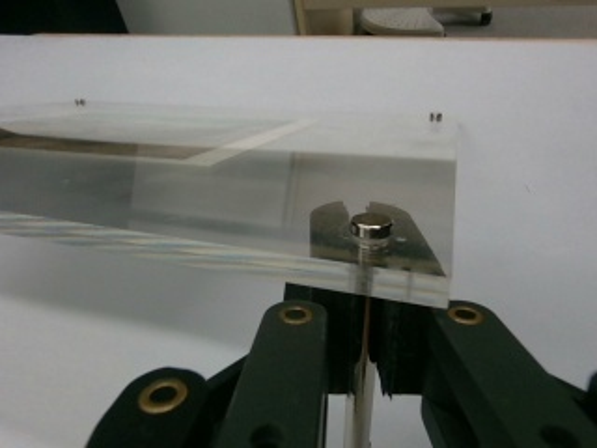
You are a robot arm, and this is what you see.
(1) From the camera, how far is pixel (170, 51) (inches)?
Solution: 17.7 inches.
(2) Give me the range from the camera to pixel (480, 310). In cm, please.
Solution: 7.4 centimetres.
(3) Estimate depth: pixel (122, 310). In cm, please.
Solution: 20.4 centimetres.
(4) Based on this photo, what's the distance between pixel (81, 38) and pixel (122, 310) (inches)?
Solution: 18.9 inches.
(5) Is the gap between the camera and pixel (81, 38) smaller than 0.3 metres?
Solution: No.
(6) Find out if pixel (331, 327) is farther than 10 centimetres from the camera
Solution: No.
